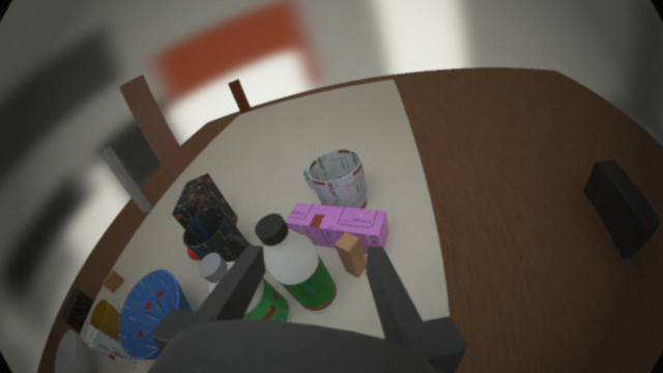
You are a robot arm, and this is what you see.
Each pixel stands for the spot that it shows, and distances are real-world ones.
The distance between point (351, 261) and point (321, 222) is 8.5 centimeters.
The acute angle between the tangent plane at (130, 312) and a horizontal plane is 69 degrees.
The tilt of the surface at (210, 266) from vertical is 89 degrees.
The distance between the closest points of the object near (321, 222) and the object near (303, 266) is 5.6 centimeters.
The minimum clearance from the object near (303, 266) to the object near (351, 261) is 2.5 centimeters.
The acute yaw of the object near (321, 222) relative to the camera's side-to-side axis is 22 degrees.
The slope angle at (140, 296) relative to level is 69 degrees.
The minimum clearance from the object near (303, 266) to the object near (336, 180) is 11.5 centimeters.
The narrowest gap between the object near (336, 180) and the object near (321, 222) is 1.0 centimeters.
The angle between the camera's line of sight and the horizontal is 37 degrees.
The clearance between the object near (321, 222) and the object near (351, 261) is 1.4 centimeters.
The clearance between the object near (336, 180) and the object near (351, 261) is 8.4 centimeters.
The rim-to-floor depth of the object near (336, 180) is 8.7 centimeters.
